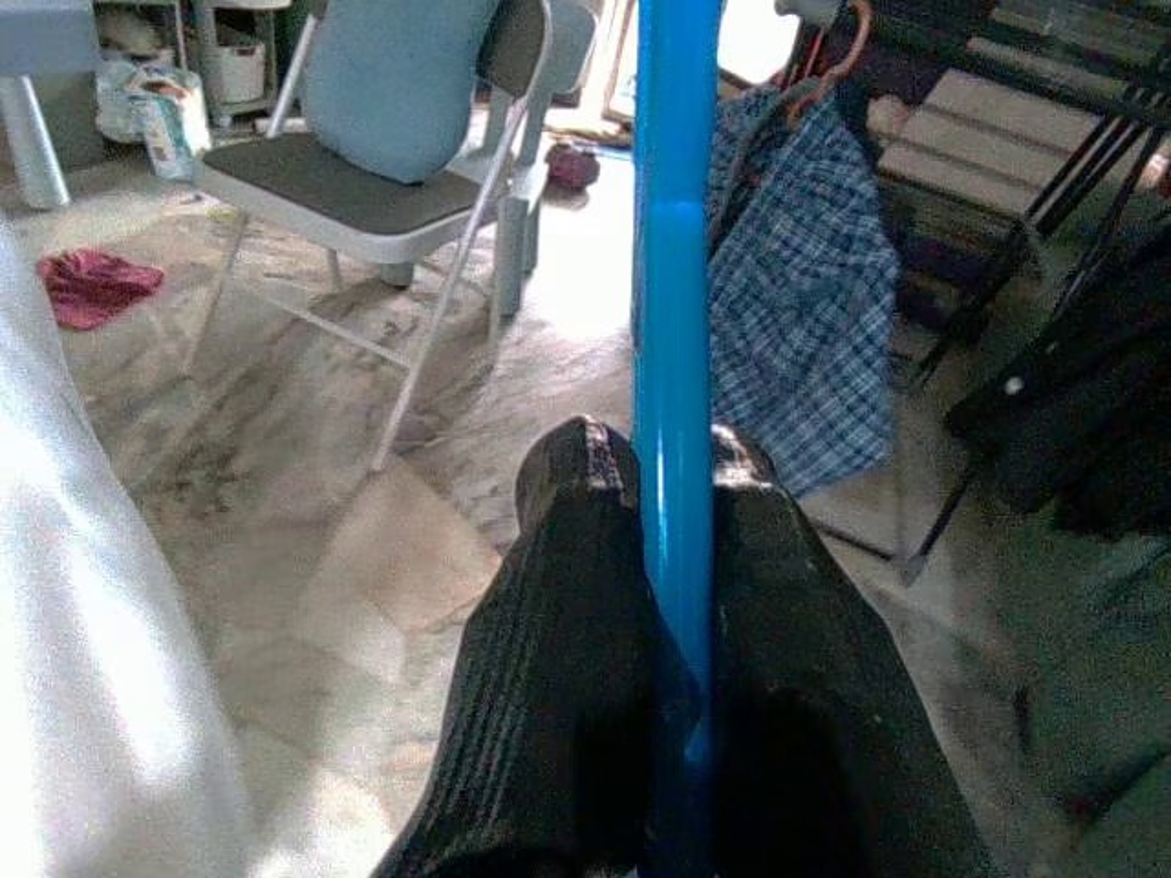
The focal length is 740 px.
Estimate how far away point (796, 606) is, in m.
0.06
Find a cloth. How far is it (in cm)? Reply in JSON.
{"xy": [802, 266], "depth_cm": 70.2}
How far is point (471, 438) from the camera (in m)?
1.29
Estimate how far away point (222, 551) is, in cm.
100.0
